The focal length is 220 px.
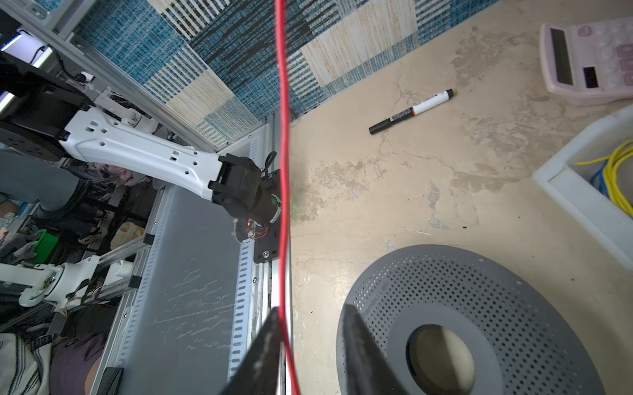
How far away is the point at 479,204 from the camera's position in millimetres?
293

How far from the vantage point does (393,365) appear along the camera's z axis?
64mm

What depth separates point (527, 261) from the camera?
24.6 cm

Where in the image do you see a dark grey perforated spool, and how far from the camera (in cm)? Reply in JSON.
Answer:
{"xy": [480, 308], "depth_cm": 19.9}

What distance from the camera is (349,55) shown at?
0.549 meters

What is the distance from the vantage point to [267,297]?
1.305 ft

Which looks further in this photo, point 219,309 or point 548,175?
point 219,309

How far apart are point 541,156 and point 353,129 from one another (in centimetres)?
28.9

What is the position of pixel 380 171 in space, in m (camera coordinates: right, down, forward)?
(0.119, -0.038, 0.390)

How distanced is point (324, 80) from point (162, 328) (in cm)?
68.5

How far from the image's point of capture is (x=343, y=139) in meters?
0.472

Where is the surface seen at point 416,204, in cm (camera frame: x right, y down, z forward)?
(15.5, 1.3, 33.5)

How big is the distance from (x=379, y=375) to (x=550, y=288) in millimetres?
282

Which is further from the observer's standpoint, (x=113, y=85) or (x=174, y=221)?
(x=174, y=221)

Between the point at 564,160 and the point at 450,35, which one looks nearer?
the point at 564,160

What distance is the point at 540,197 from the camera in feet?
0.864

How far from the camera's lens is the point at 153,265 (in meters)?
0.629

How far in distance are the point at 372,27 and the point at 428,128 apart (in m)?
0.288

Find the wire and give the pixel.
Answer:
(285, 137)
